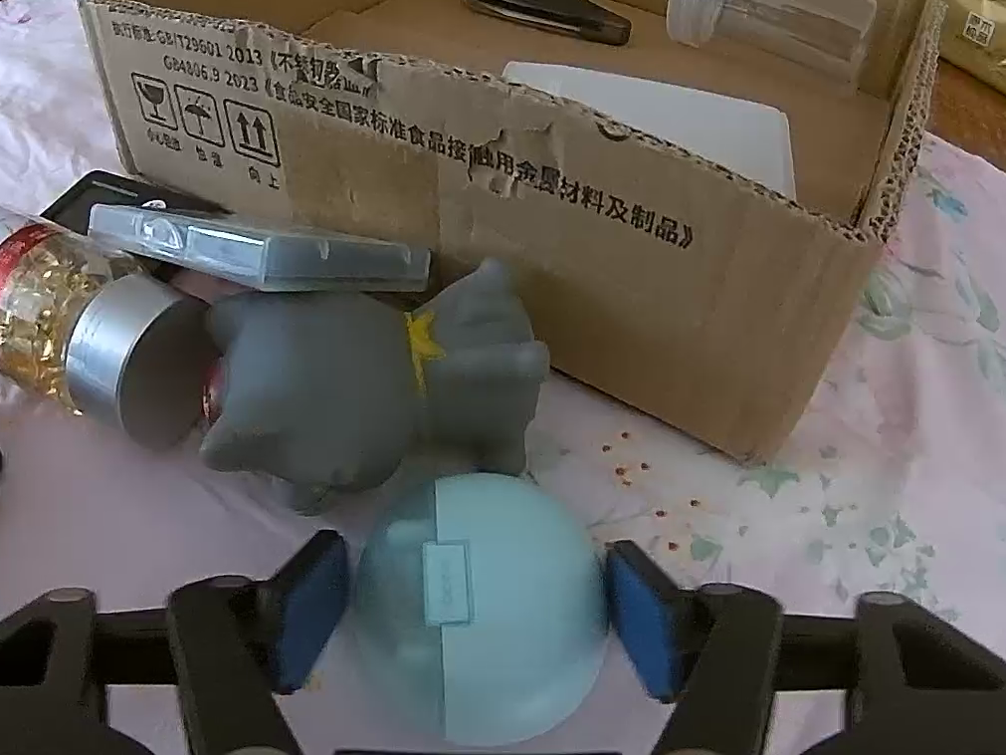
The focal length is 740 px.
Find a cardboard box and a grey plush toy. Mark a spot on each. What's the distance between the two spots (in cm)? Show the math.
Cardboard box: at (682, 288), depth ≈ 15.0 cm
Grey plush toy: at (328, 386), depth ≈ 14.8 cm
Gap across the image ≈ 7.5 cm
Depth gap = 15.0 − 14.8 = 0.2 cm
Total distance = √(gap across the image² + depth gap²) = √(7.5² + 0.2²) = 7.5 cm
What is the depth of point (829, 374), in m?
0.20
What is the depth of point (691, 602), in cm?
9.7
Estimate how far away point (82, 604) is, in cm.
8.2
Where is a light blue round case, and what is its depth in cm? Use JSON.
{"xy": [478, 585], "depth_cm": 12.3}
